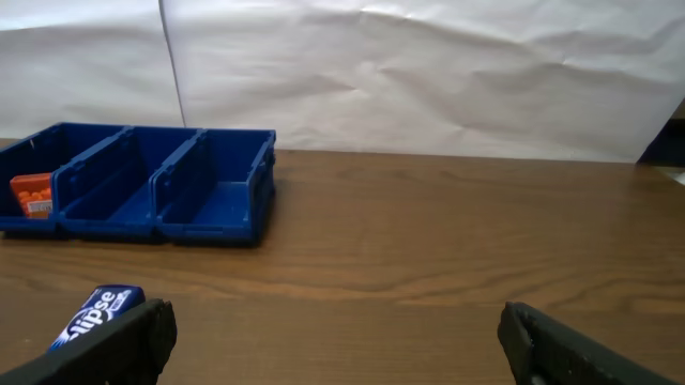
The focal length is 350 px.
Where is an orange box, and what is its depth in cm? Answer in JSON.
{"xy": [32, 188], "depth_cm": 37.2}
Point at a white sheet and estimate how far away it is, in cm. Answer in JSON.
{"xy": [482, 78], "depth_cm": 53.1}
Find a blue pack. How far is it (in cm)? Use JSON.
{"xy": [112, 298], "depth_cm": 28.0}
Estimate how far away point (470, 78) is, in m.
0.532
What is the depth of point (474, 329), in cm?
29.5
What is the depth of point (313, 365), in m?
0.264
